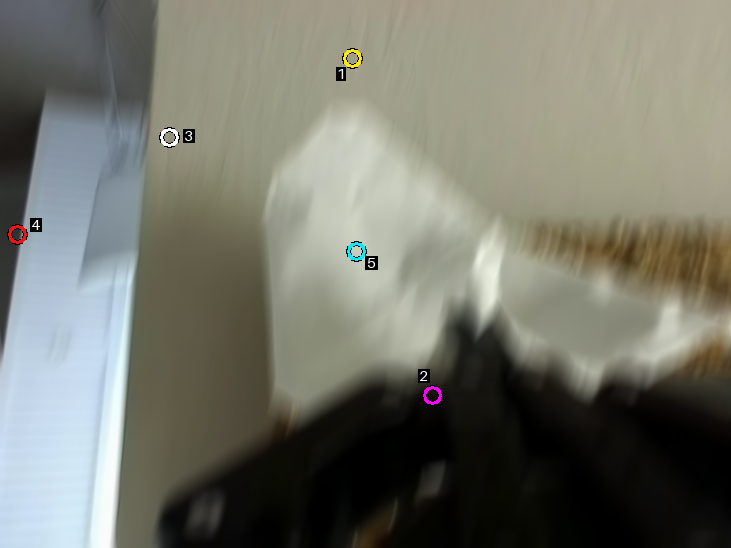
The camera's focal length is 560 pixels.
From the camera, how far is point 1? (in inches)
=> 14.2 inches
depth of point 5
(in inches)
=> 7.1 inches
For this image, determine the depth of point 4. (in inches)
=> 77.9 inches
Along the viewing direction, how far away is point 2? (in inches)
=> 5.0 inches
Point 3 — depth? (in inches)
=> 13.7 inches
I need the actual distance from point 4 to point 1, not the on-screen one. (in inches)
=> 79.5 inches
